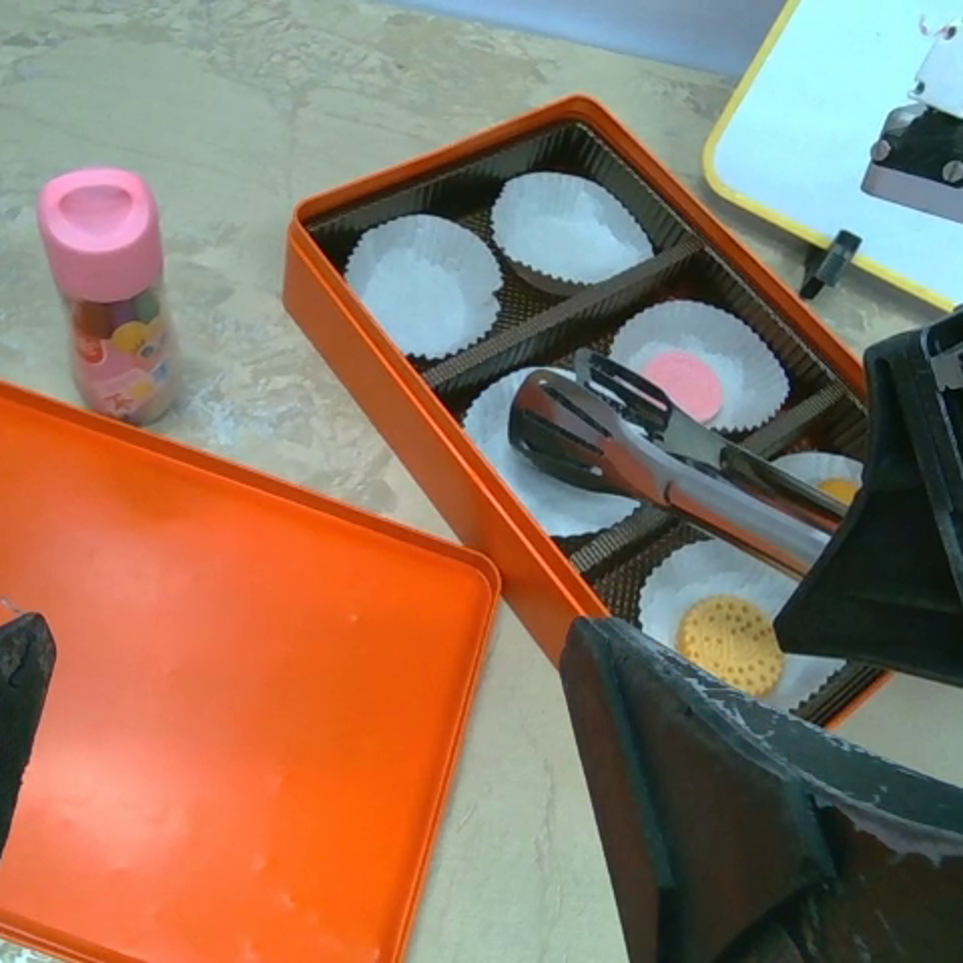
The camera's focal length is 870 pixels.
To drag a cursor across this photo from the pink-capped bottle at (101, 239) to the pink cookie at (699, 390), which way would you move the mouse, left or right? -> right
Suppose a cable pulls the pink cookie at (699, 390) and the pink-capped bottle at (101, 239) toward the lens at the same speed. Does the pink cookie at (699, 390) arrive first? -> no
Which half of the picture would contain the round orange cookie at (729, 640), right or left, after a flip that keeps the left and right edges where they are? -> right
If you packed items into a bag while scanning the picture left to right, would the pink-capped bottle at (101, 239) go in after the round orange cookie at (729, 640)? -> no
